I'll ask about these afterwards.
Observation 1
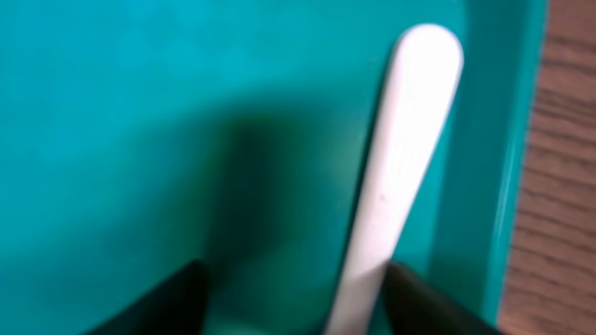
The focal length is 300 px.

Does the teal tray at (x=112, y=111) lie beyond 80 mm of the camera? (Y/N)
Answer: Y
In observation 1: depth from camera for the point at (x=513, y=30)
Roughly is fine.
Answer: 89 mm
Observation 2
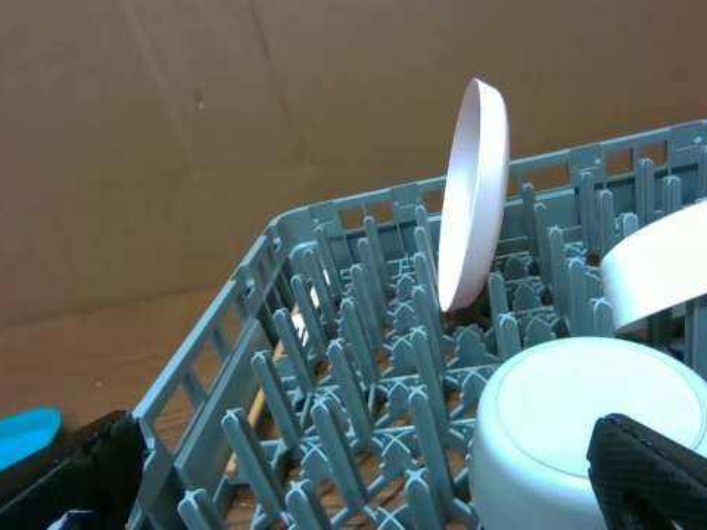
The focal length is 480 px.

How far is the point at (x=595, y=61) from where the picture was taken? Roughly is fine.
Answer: 508 mm
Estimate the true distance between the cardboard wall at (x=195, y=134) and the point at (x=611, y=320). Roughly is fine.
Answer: 511 mm
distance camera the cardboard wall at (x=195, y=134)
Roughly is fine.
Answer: 598 mm
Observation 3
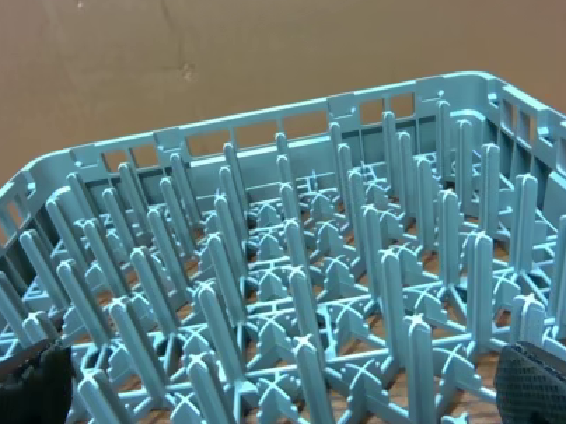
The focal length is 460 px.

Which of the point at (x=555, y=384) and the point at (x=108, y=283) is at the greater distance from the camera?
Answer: the point at (x=108, y=283)
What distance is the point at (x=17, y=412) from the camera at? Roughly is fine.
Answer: 78 mm
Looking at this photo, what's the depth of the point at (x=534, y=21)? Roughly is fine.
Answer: 529 mm
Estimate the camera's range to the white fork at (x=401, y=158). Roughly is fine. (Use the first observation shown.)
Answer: 98 mm
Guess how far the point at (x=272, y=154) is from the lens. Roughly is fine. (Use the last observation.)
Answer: 489 mm
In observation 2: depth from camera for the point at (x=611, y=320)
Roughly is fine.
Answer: 285 mm
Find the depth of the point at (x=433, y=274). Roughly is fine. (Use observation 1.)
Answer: 99 mm
